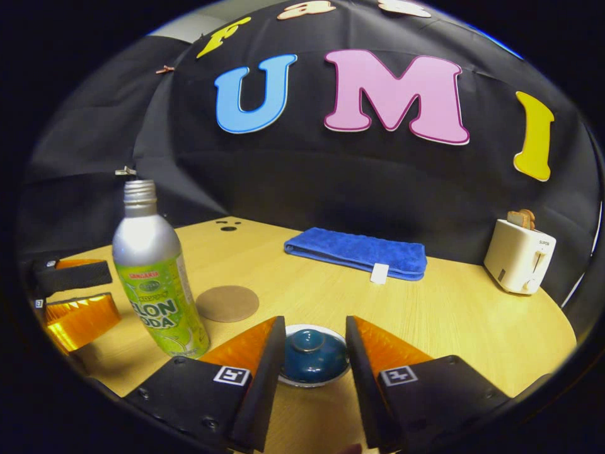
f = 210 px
Prompt: nearer the camera? point (x=213, y=110) or point (x=374, y=319)
Response: point (x=374, y=319)

Prompt: What distance separates the table seen at (x=454, y=322) from the camera?
Response: 0.226 m

Prompt: How far does the camera sit from point (x=411, y=139)?
Response: 0.422 m

